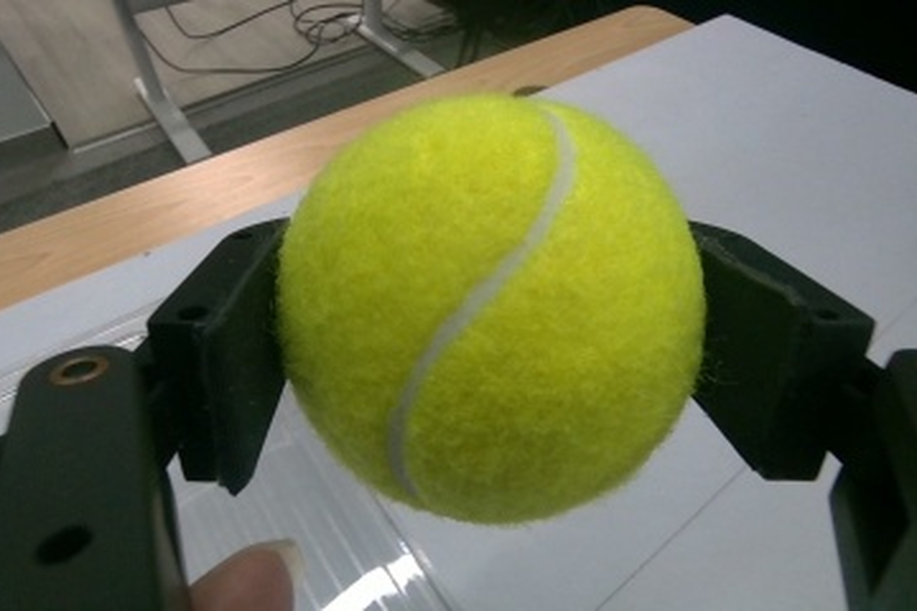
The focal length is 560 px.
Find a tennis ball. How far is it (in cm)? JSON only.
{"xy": [492, 304], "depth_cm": 7.3}
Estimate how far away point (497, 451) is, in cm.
7.7
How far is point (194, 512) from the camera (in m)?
0.231
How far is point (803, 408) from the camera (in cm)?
8.0
